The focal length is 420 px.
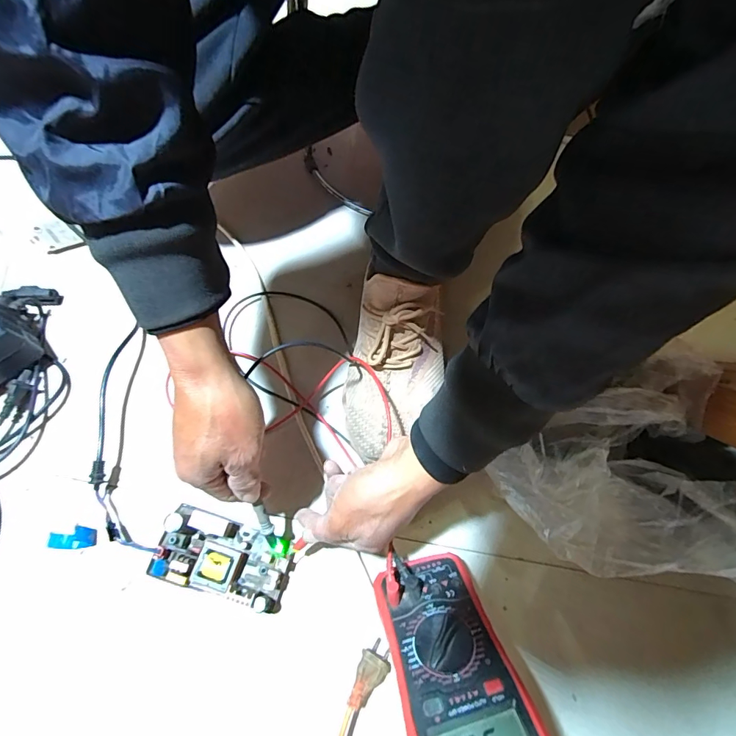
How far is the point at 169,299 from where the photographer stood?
10.41 inches

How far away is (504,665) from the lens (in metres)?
0.308

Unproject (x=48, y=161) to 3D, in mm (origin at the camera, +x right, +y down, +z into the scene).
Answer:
(-167, -108, 218)

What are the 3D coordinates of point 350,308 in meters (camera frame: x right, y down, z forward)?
(-0.022, -0.075, 0.530)

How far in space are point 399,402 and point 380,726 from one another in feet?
1.086

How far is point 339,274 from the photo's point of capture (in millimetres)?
554

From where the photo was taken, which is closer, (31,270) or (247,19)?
(247,19)

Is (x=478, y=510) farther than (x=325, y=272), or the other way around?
(x=325, y=272)

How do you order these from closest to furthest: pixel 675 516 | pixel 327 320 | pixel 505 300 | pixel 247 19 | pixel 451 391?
pixel 505 300 < pixel 451 391 < pixel 675 516 < pixel 247 19 < pixel 327 320

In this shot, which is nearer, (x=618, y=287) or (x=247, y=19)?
(x=618, y=287)

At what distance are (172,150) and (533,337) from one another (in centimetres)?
22.7

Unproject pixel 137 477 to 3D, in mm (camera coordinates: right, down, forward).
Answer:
(-250, 119, 453)

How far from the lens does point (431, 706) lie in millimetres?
292

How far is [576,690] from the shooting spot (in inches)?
14.76

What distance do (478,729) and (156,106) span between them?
43.3 centimetres

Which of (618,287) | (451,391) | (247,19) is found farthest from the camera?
(247,19)

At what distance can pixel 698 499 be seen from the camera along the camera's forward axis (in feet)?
1.100

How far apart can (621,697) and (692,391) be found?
27.8 cm

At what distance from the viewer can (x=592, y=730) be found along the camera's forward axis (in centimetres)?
36.1

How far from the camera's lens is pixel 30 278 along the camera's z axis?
0.543m

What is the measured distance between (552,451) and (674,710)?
256 mm

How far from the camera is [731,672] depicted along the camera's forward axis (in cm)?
37.4

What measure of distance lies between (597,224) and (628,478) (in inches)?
10.67
